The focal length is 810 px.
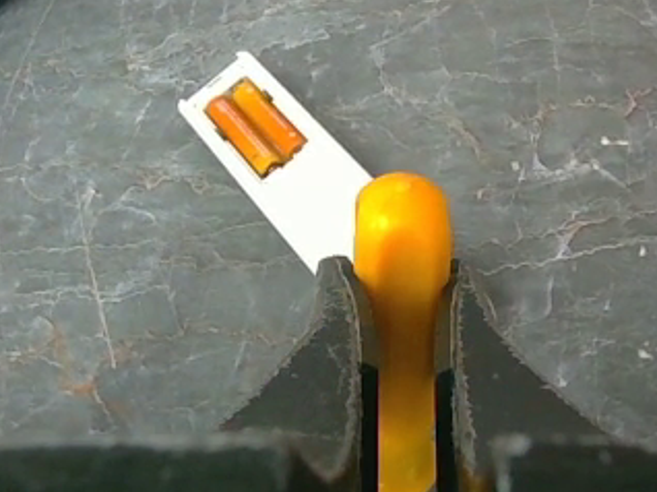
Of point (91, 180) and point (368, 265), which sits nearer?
point (368, 265)

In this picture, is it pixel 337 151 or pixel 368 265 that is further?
pixel 337 151

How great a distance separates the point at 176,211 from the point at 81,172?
56mm

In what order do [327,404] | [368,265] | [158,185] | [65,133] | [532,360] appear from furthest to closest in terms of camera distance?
[65,133], [158,185], [532,360], [368,265], [327,404]

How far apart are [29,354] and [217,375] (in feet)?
0.264

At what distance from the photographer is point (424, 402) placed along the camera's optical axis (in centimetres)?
14.3

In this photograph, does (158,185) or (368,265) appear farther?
(158,185)

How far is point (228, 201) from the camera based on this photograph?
12.29 inches

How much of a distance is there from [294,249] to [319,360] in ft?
0.536

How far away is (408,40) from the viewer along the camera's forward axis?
314mm

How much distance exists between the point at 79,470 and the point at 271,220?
0.792 feet

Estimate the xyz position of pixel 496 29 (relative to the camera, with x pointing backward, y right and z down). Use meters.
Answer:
(-0.300, 0.064, -0.083)

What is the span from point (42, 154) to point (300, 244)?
15.3cm

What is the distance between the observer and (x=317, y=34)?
0.333 m

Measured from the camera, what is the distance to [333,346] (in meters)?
0.111

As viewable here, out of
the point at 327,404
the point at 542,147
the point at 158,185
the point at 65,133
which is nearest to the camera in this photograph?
the point at 327,404

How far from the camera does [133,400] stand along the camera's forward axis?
11.39 inches

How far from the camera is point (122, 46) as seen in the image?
1.227ft

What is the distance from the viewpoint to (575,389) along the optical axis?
0.233m

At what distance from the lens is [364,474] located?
0.105 meters

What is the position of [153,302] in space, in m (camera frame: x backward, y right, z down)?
(-0.304, -0.062, 0.020)

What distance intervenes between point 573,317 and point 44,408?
7.39 inches

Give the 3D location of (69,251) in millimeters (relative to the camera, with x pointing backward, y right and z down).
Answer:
(-331, -101, 1)
